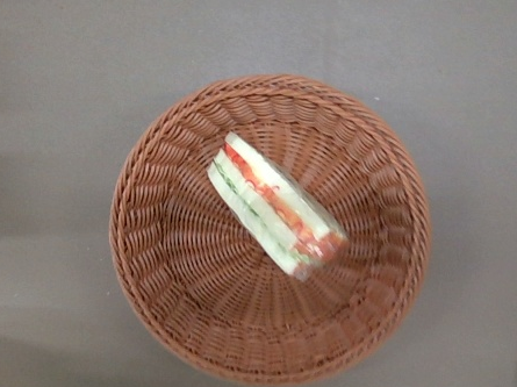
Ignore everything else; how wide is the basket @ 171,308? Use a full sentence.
The basket @ 171,308 measures 289 millimeters across.

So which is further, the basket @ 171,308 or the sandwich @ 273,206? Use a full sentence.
Of the two, the basket @ 171,308 and the sandwich @ 273,206, the farther is the basket.

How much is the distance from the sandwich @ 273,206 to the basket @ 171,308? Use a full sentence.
The estimated distance from the basket @ 171,308 to the sandwich @ 273,206 is 174 millimeters.

